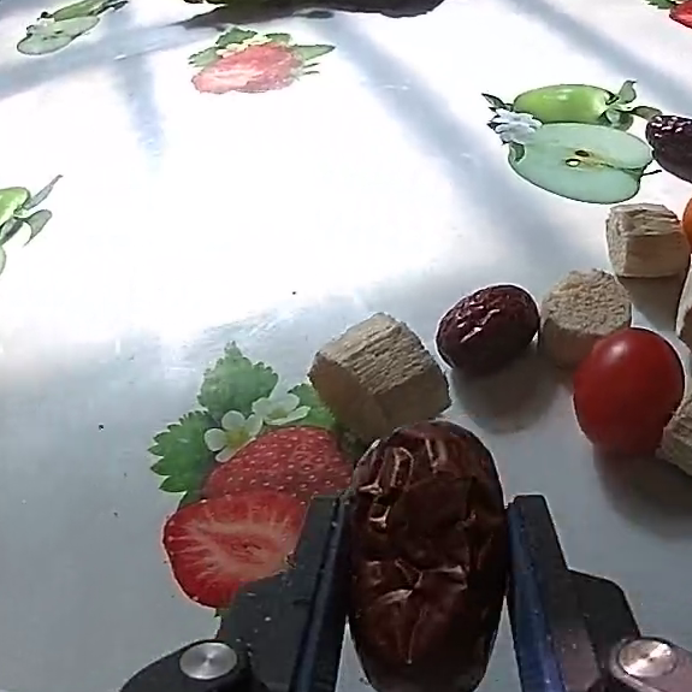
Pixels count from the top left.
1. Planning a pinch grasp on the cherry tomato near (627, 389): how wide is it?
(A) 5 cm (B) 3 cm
(B)
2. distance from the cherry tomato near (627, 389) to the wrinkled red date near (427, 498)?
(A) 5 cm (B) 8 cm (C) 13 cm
(B)
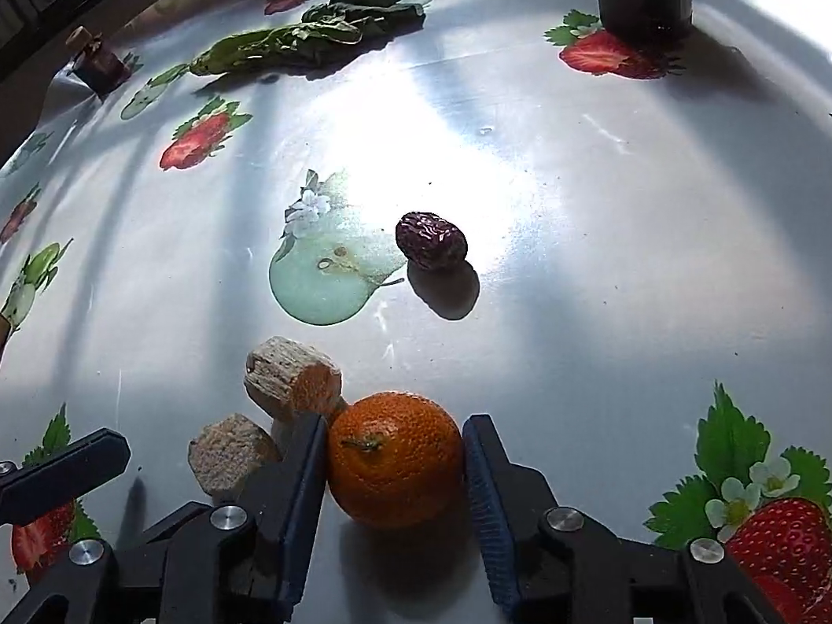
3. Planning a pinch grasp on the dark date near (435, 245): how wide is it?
2 cm
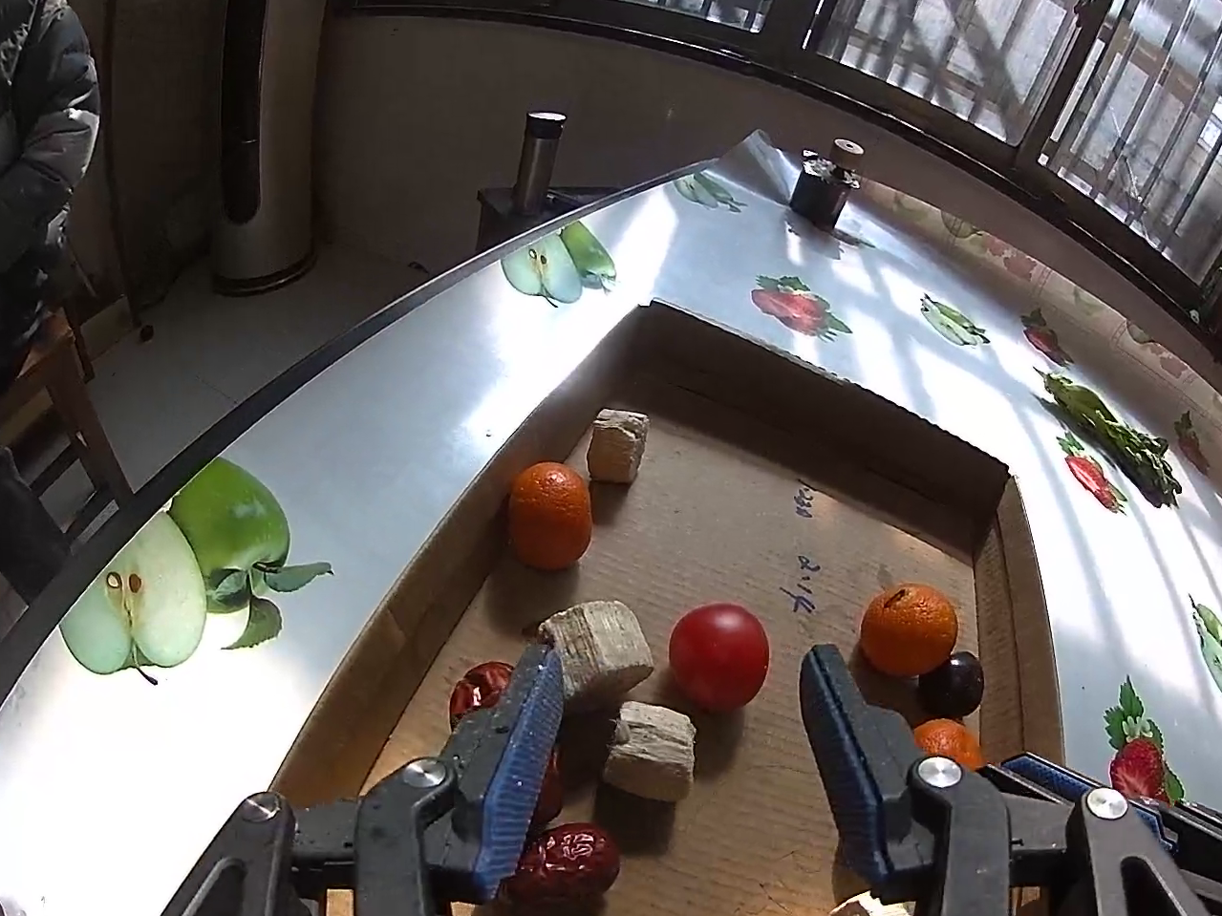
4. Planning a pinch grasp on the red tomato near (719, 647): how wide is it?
3 cm
